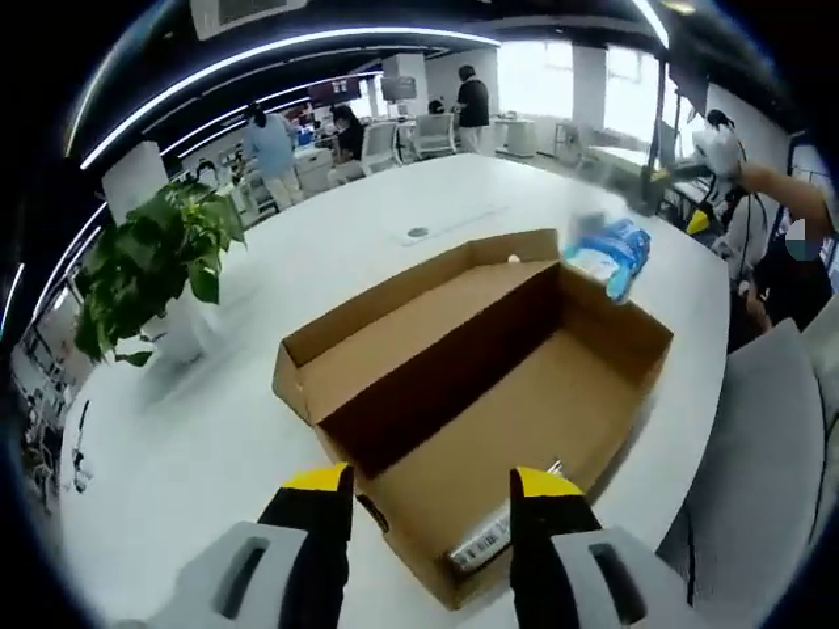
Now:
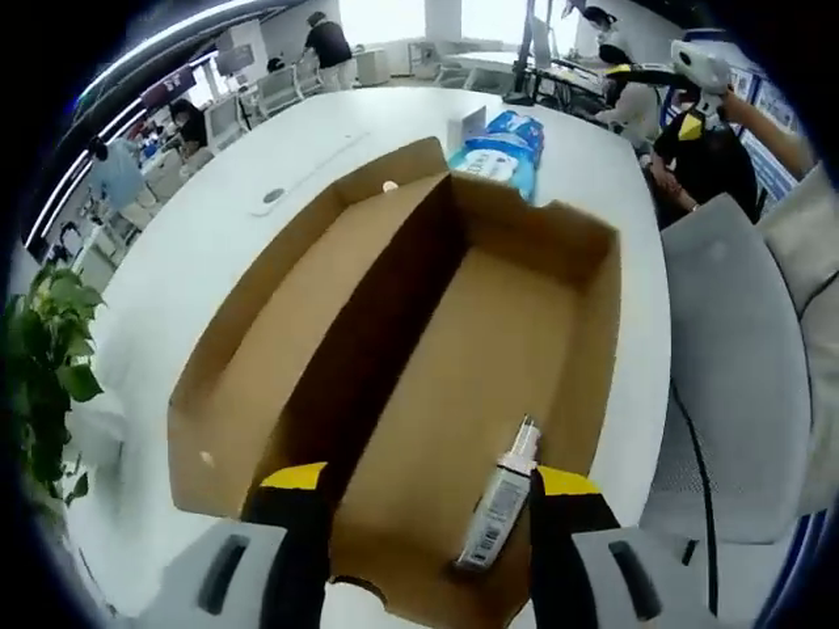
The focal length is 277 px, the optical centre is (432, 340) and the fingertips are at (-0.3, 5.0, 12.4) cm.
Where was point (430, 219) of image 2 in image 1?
[530, 295]
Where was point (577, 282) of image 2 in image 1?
[633, 376]
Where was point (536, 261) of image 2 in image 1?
[607, 351]
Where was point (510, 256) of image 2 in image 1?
[588, 342]
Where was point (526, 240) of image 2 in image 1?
[603, 331]
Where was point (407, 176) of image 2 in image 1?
[528, 255]
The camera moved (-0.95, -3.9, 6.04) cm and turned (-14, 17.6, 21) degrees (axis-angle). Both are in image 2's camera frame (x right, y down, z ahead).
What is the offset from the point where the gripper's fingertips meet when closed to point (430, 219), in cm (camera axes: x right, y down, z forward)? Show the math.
Match in image 1: (530, 295)
Lens distortion: too large to triangulate
Depth by eye ≈ 20.8 cm
Right of the camera ≈ -0.1 cm
Down from the camera ≈ -9.8 cm
From the fingertips = (right, down, depth) - fingertips = (-0.1, -9.8, 20.8) - (-0.3, 5.0, 12.4) = (0.2, -14.8, 8.4) cm
Would the fingertips close on that exact spot? no
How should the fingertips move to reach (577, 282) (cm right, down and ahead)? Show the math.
Match in image 1: (633, 376)
Lens distortion: too large to triangulate
Depth by eye ≈ 24.8 cm
Right of the camera ≈ 14.7 cm
Down from the camera ≈ -5.9 cm
From the fingertips = (right, down, depth) - fingertips = (14.7, -5.9, 24.8) - (-0.3, 5.0, 12.4) = (15.0, -10.9, 12.4) cm
Would the fingertips close on that exact spot? no
